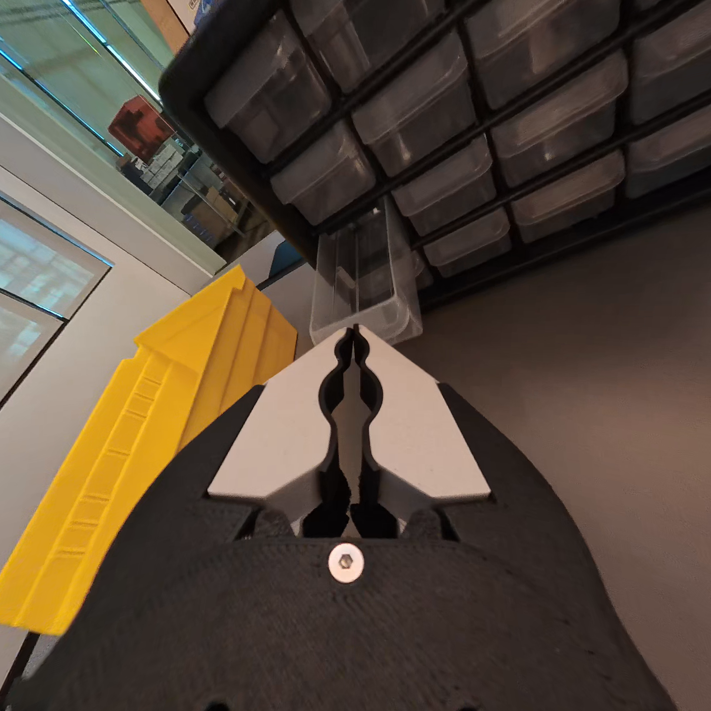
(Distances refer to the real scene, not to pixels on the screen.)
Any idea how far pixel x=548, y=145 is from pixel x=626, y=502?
185 mm

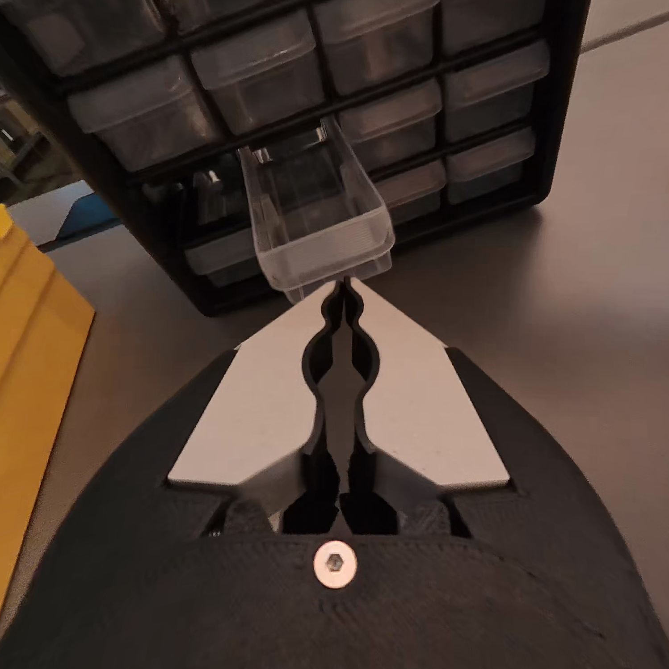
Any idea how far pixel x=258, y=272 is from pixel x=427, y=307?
123 mm

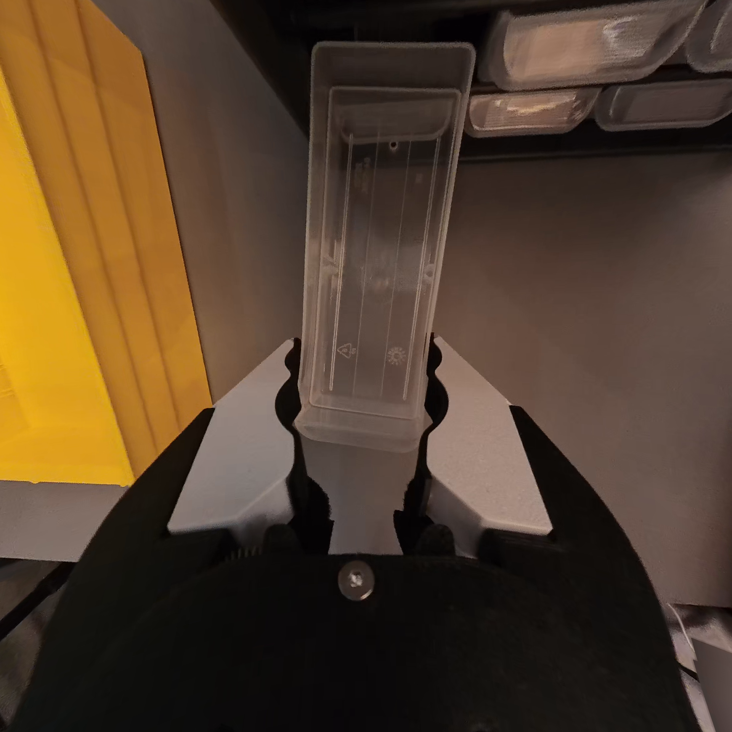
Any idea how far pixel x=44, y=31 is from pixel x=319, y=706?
238 mm

